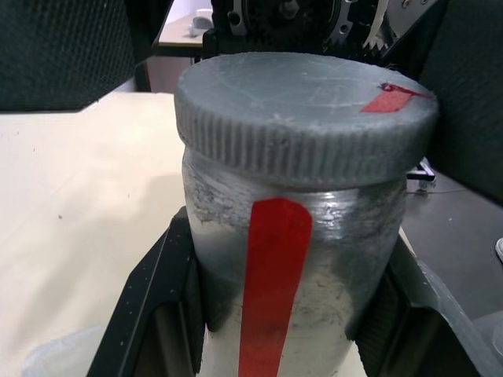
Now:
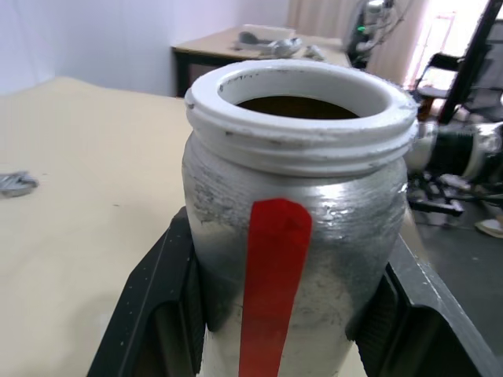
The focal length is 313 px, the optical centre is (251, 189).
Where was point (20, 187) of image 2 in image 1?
out of view
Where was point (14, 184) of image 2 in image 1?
out of view
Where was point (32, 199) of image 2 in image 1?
out of view
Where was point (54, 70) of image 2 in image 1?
out of view
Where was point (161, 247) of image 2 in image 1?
on the gripper
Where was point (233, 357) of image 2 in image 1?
on the gripper
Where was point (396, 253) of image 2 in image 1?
on the gripper
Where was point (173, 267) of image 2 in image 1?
on the gripper
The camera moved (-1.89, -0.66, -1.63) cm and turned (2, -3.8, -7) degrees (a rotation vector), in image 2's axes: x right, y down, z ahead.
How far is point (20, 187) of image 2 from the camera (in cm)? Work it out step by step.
In image 1: out of view, so can't triangulate
Depth by eye ≈ 38.1 cm
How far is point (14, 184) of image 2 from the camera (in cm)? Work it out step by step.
In image 1: out of view, so can't triangulate
Depth by eye ≈ 38.5 cm
